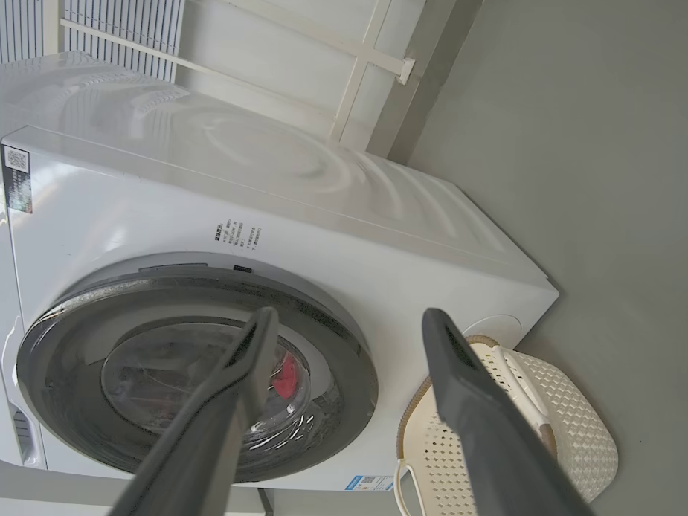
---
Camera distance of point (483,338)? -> ~19.8 in
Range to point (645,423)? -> ~16.4 in
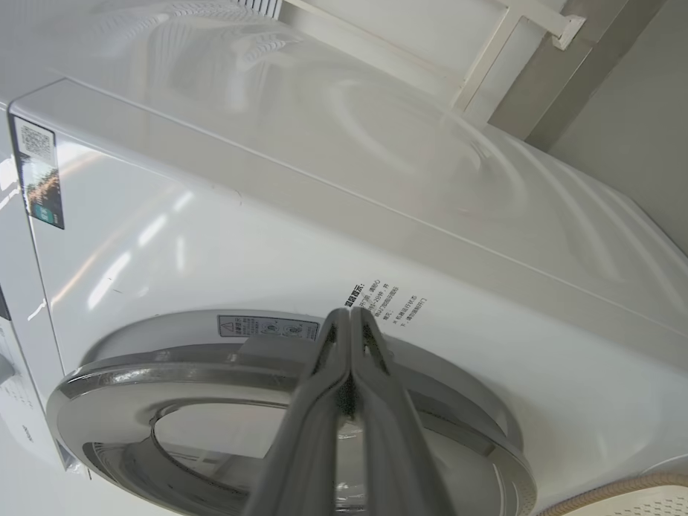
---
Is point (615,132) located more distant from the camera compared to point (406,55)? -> nope
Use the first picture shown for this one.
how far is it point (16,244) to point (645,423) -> ~29.7 in
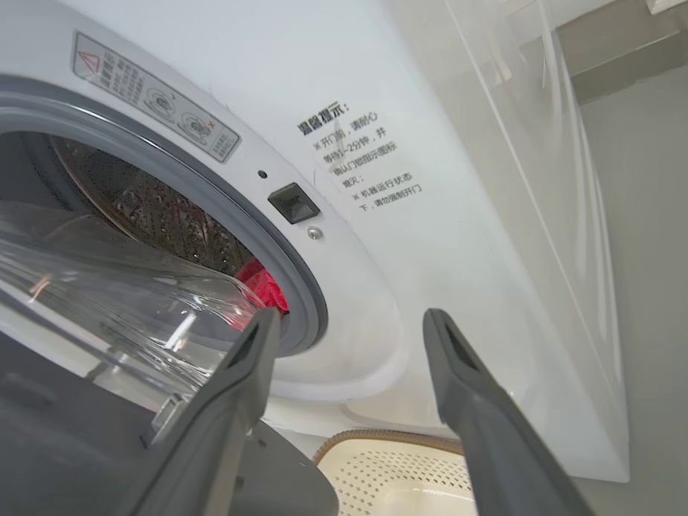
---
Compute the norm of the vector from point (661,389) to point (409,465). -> ~13.2 in
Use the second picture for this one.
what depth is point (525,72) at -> ~43.9 in
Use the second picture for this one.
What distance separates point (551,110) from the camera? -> ~37.2 in
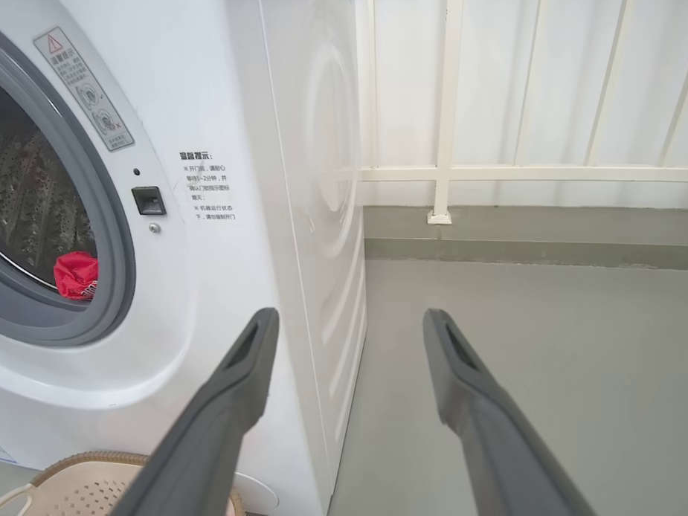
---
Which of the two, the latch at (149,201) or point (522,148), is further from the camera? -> point (522,148)
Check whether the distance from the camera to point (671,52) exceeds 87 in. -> nope
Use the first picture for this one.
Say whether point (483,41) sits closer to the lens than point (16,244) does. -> nope
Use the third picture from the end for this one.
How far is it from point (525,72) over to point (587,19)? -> ~9.8 in
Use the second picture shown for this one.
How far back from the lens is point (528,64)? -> ~43.5 in
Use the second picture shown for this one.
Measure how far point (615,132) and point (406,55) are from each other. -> ~23.6 in
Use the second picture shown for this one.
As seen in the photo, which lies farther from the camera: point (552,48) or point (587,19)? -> point (552,48)
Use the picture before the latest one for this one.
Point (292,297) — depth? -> ~11.3 in
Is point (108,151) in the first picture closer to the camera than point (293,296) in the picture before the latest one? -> nope
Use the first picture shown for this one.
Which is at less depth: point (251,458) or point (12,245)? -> point (12,245)
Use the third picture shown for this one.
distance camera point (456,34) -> ~5.7 in
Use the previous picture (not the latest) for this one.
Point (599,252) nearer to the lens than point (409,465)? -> yep
